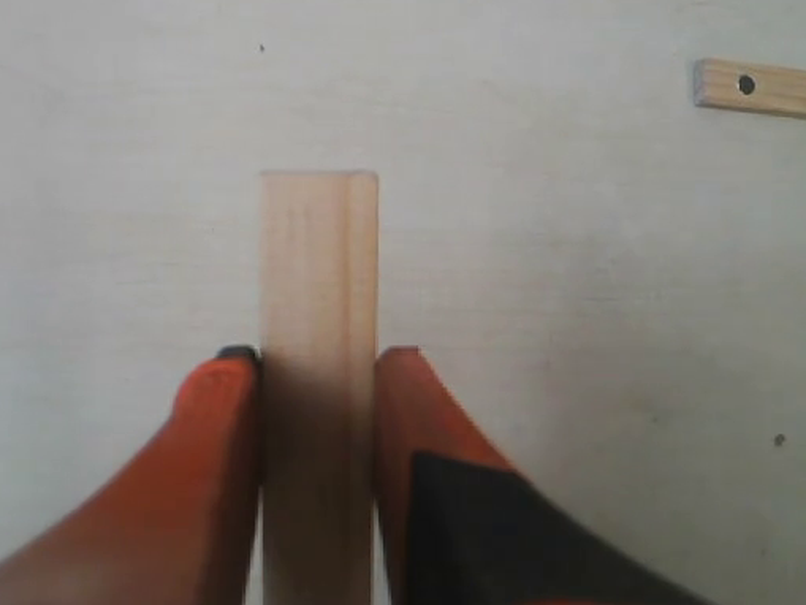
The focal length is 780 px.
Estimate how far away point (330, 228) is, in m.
0.11
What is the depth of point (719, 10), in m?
0.33
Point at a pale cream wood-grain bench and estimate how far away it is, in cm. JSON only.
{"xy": [46, 89], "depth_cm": 26.2}
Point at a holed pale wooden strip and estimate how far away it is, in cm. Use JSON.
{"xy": [756, 89], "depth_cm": 31.5}
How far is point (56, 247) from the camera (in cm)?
25.5
